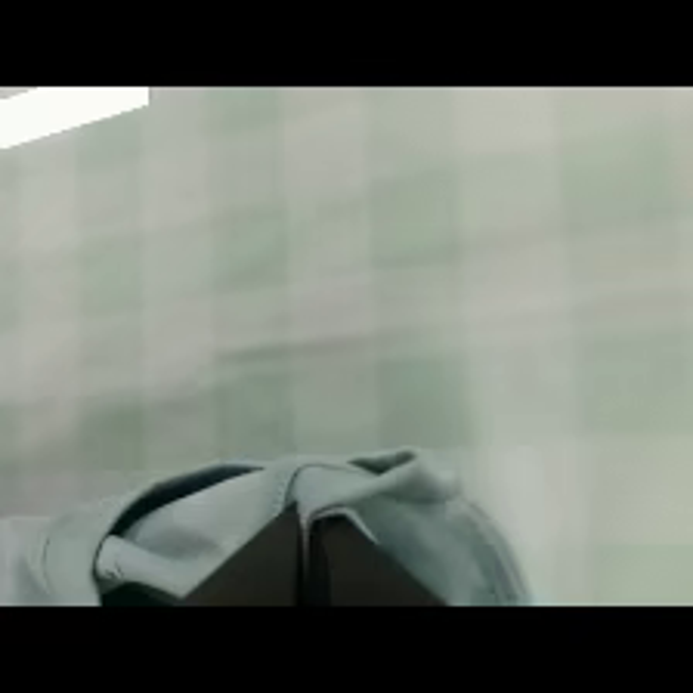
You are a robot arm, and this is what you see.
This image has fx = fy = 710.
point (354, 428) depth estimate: 30.1 centimetres
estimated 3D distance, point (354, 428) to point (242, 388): 5.7 centimetres
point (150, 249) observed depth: 35.1 centimetres
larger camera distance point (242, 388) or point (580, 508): point (242, 388)
